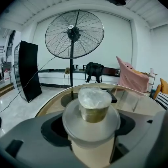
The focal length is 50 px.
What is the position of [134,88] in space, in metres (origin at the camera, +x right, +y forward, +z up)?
(0.838, 0.586, -0.080)

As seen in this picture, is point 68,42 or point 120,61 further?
point 120,61

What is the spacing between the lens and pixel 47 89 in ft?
4.229

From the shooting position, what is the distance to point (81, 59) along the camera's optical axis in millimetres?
1322

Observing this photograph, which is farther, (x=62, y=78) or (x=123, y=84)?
(x=62, y=78)

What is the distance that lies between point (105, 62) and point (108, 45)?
0.512 m

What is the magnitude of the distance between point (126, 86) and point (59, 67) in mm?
1780

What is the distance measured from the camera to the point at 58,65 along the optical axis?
142.6 centimetres

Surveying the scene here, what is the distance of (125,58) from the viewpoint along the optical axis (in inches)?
43.24

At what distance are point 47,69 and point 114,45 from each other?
7.433 ft

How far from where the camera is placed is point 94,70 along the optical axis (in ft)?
3.669

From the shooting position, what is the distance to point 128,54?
101.9 centimetres

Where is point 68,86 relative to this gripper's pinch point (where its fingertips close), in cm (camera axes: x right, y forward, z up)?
(-47.4, 128.5, -1.5)

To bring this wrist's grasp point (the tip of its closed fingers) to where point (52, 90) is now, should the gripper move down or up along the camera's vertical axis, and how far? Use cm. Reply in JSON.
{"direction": "down", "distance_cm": 12.8}

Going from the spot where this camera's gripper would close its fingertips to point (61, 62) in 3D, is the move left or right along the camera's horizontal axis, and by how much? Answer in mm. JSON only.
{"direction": "left", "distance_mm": 711}

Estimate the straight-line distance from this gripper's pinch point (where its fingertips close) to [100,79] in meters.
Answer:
1.186

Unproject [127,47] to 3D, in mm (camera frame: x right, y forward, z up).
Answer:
(1266, 963, 1117)

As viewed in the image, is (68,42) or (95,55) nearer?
(68,42)

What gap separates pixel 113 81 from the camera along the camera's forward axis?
1191 millimetres

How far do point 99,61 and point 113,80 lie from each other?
655 mm

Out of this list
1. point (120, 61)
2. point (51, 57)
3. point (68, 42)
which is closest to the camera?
point (68, 42)

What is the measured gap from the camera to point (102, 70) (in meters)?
1.147

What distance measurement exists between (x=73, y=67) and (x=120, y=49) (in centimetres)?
148.6

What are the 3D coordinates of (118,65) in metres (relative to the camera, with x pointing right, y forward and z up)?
(1.009, 1.205, 0.548)

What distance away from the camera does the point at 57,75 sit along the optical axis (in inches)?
51.85

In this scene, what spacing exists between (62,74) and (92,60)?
90.2 cm

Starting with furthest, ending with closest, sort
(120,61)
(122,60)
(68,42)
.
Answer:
(122,60) → (120,61) → (68,42)
